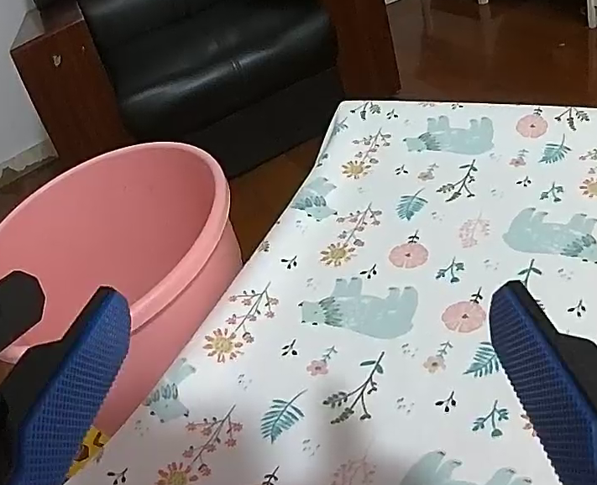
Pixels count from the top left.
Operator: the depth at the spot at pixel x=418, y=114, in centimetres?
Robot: 39.3 cm.
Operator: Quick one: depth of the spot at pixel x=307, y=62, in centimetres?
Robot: 117.3 cm.
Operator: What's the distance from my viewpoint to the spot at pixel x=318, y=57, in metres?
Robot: 1.181 m.
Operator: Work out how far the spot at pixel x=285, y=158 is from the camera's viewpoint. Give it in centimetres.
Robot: 130.1 cm.
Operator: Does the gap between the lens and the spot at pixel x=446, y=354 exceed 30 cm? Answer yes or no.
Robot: No.
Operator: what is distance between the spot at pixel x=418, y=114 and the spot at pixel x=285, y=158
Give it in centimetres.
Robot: 92.5 cm.
